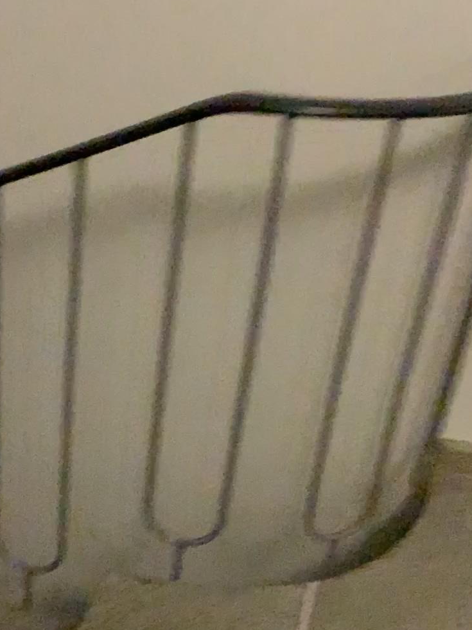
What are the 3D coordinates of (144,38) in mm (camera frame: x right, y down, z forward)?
(-166, -496, 1874)

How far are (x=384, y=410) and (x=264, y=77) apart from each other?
30.6 inches

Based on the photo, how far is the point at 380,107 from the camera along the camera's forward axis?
1.89 m

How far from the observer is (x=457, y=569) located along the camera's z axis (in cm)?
204

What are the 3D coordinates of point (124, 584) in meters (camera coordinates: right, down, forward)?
(-0.20, 0.49, 1.82)

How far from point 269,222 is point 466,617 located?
2.67ft

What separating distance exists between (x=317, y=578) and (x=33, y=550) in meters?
0.82

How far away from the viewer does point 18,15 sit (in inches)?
73.5

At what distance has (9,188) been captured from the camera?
2.05m

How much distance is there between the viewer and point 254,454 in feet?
7.40

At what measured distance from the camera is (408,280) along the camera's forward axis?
2075 millimetres

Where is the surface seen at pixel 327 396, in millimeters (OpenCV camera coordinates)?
(190, 169, 2131)

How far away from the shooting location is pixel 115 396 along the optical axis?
2.25 m

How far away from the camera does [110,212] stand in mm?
2052

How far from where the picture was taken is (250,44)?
1868 mm
